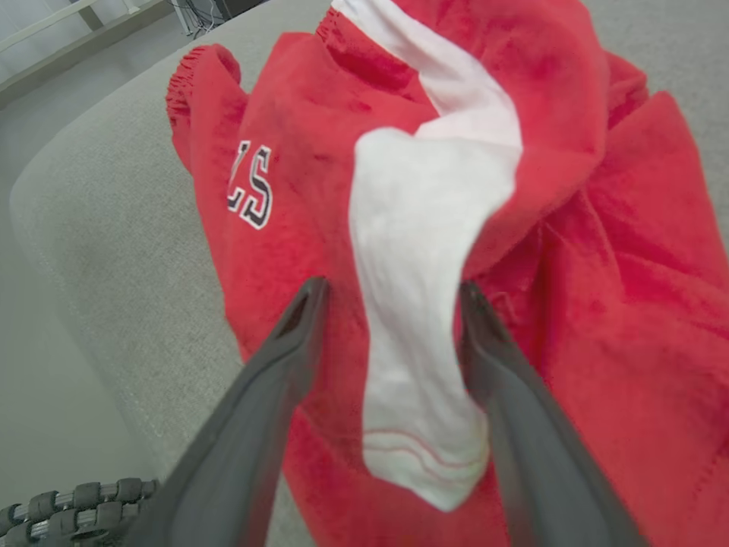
Query: For the point at (73,205) and the point at (676,71), whose distance to the camera is larger?
Result: the point at (73,205)
Query: Range to the point at (290,90)?
Result: 13.2 centimetres
Query: Next: the point at (67,58) or the point at (222,207), which is closer to the camera?
Result: the point at (222,207)
Query: Which is closer: the point at (100,190), the point at (118,343)?
Result: the point at (118,343)
Query: Taking depth into account, what's the distance between the point at (67,58) and the point at (73,205)?
Result: 278.3 centimetres
